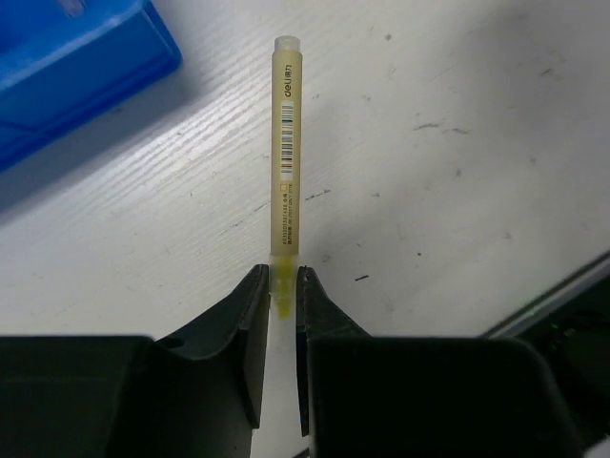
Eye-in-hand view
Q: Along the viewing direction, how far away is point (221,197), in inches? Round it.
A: It's about 9 in away.
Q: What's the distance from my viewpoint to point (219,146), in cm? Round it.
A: Roughly 22 cm.
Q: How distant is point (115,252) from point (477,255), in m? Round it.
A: My estimate is 0.23 m.
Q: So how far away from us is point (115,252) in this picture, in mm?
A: Around 224 mm.
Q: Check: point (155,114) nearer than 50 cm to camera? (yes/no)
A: Yes.
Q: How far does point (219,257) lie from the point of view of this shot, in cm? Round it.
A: Around 23 cm.
